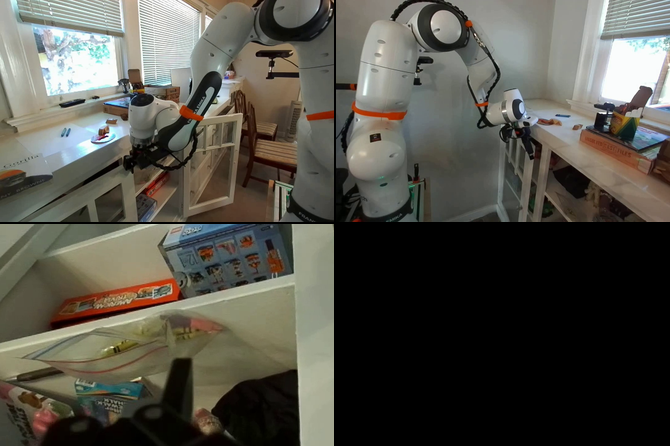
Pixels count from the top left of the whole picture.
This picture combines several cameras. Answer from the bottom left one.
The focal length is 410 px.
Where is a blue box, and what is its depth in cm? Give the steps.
Location: (226, 251)
Endpoints: (169, 265), (282, 235)
Span in pixels = √((282 − 169)² + (265 − 235)²) = 117 px
Actual span ≈ 19.6 cm
Distance from the camera = focal length × actual span / span in pixels = 410 × 19.6 / 117 = 68.7 cm
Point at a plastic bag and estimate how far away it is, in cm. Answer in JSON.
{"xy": [131, 348], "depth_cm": 39.7}
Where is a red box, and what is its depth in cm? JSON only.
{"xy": [115, 300], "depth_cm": 78.5}
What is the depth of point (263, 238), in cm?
64.9
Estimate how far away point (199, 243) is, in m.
0.67
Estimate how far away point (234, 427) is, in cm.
48.3
